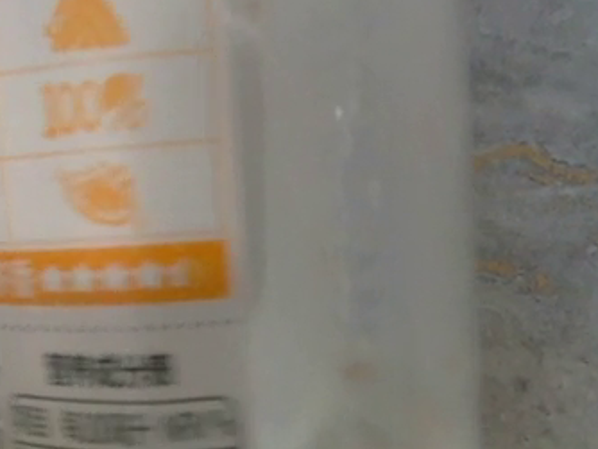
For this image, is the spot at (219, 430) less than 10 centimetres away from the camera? Yes.
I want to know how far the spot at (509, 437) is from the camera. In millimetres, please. 106 millimetres.
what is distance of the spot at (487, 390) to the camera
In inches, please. 4.2 inches.
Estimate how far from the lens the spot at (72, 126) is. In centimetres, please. 5.2 centimetres.
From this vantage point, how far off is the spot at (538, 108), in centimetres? 10.2 centimetres.
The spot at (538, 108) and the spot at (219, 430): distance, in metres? 0.070 metres.
